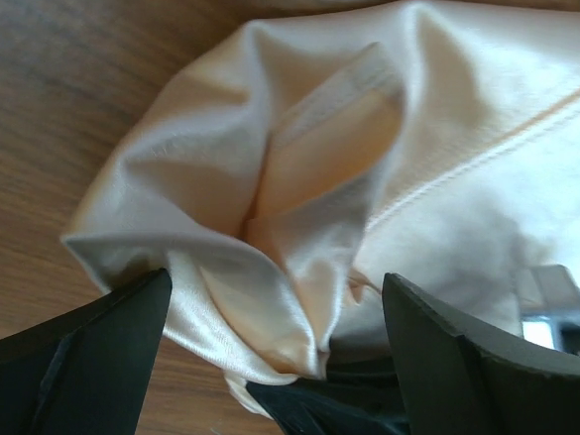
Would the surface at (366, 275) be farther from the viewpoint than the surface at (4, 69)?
yes

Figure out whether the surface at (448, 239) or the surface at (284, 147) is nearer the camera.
the surface at (284, 147)

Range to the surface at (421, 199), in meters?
approx. 0.170 m

